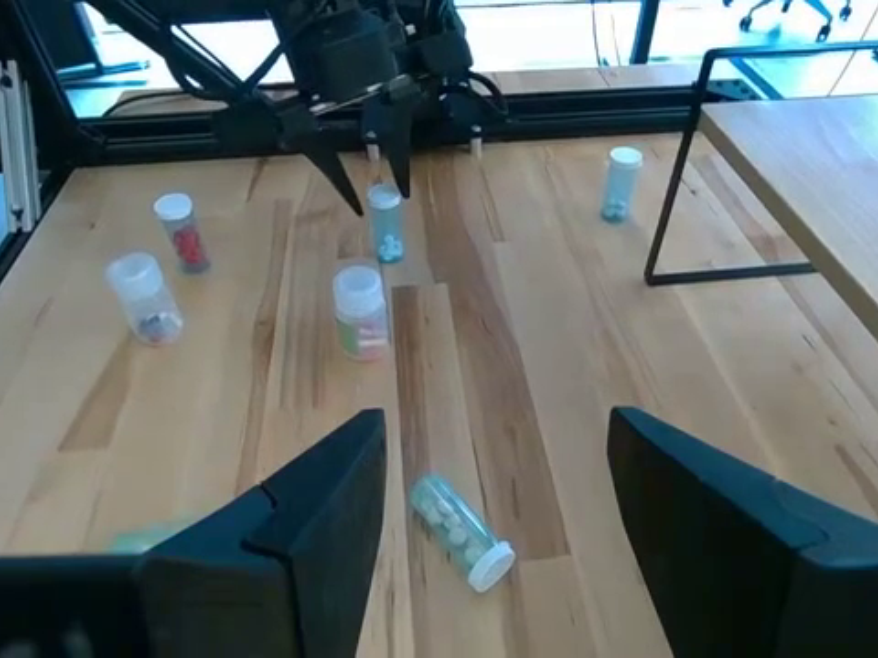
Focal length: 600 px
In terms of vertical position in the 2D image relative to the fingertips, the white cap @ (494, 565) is further down.
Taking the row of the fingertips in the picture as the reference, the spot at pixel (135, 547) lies below it.
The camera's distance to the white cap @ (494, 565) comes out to 29.8 cm.
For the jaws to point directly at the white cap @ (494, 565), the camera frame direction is down.
